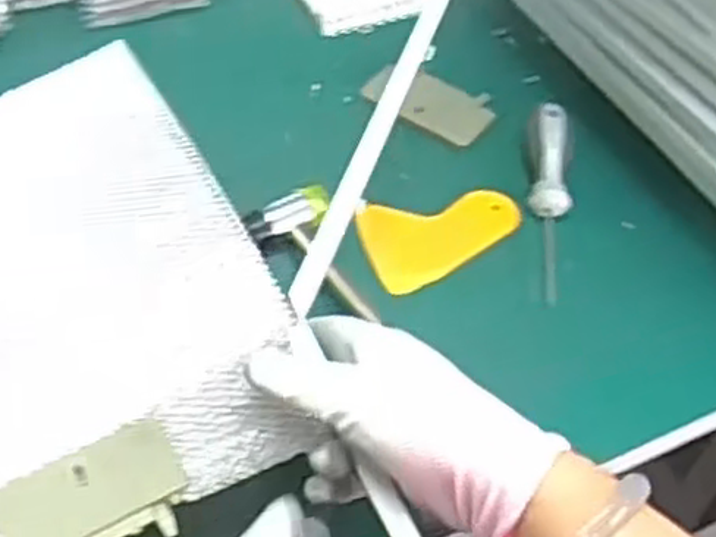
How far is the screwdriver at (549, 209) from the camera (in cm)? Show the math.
Opposite edges: (550, 102), (549, 305)
Physical span parallel to the image plane ≈ 12.7 cm
Span in the image = sqrt((550 - 549)^2 + (305 - 102)^2) = 203 px
Focal length ≈ 1040 px
Depth = focal length * physical span / span in the image = 1040 * 12.7 / 203 = 65.1 cm
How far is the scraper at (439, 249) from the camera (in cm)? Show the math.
Opposite edges: (358, 237), (522, 220)
Physical span parallel to the image plane ≈ 10.2 cm
Span in the image = sqrt((522 - 358)^2 + (237 - 220)^2) = 165 px
Depth = focal length * physical span / span in the image = 1040 * 10.2 / 165 = 64.3 cm
